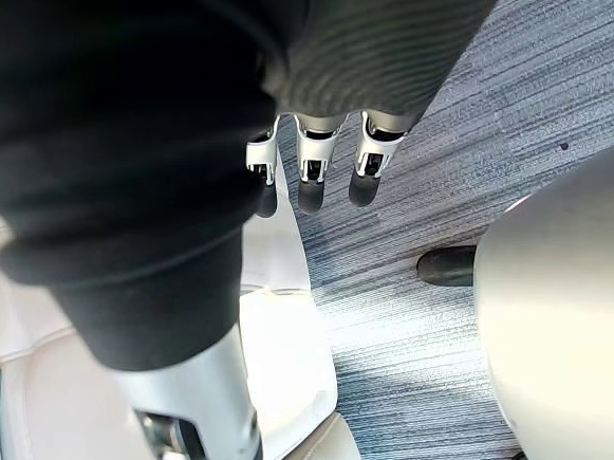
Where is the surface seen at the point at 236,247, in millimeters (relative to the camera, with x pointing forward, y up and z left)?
(65, -4, 15)

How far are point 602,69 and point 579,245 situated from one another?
1.844ft

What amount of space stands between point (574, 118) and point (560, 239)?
51.5 centimetres

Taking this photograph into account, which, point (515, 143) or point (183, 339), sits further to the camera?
point (515, 143)

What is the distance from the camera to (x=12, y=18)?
0.114 feet

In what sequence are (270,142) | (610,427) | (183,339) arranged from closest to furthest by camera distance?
(183,339)
(610,427)
(270,142)

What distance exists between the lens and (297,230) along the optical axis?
63.8 centimetres

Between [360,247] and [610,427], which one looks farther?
[360,247]

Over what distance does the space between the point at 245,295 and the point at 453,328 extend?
0.364 metres

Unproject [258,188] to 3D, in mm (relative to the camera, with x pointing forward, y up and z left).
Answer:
(65, 8, 10)

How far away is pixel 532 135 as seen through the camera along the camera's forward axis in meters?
0.506

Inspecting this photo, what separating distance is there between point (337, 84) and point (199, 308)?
60 mm

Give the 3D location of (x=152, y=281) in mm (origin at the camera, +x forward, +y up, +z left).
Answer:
(54, -9, 27)

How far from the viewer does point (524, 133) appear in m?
0.510

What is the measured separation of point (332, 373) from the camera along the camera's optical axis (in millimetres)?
591

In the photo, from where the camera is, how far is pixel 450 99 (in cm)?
55.6

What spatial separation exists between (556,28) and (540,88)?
0.313 feet

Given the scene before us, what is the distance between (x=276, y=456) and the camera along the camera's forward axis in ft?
1.245

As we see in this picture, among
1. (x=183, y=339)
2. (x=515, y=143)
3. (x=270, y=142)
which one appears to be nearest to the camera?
(x=183, y=339)

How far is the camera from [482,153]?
0.529 metres

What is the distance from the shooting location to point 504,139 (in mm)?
519

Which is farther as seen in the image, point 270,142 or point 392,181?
point 392,181

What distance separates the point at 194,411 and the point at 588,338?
0.107m
